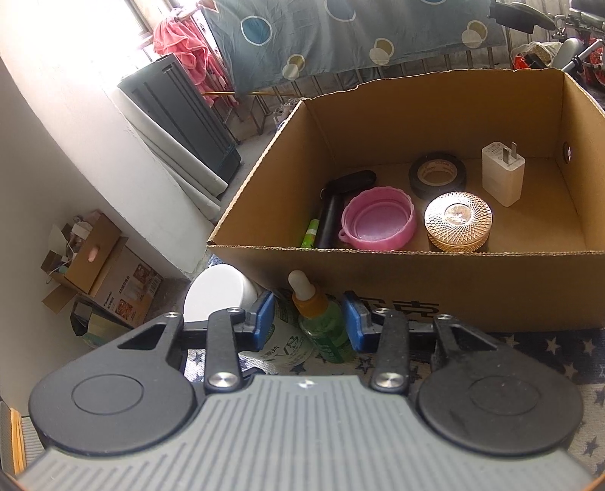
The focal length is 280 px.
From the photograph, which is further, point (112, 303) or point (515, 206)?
point (112, 303)

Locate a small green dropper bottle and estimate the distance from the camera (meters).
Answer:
[321, 325], 0.182 meters

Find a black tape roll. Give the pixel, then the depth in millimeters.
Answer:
(437, 174), 287 millimeters

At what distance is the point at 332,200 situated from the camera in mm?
317

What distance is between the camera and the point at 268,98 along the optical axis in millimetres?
1941

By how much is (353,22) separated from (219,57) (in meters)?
0.998

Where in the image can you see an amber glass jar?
(458, 223)

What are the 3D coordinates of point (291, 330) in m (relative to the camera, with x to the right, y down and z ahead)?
(-0.010, 0.074, 0.199)

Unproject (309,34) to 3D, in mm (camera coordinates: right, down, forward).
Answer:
(21, -1212, 1443)

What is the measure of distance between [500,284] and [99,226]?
115.5 cm

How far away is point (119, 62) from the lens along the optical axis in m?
1.367

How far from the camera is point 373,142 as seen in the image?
12.90 inches

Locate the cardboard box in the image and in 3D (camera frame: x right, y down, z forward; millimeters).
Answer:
[416, 280], at (60, 27, 142)

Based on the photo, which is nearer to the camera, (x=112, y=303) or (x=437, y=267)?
(x=437, y=267)

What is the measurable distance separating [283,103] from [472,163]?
189.7 cm

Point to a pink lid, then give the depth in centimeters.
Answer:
[378, 219], 28.7 centimeters

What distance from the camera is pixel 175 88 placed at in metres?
1.167

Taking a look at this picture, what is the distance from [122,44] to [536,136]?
238.2cm

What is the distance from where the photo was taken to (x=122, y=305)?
1.013 meters

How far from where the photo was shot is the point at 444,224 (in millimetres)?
205

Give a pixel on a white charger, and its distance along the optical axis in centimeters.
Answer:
(503, 174), 21.1 centimeters

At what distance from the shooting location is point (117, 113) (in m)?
0.836

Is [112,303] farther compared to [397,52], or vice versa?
[397,52]
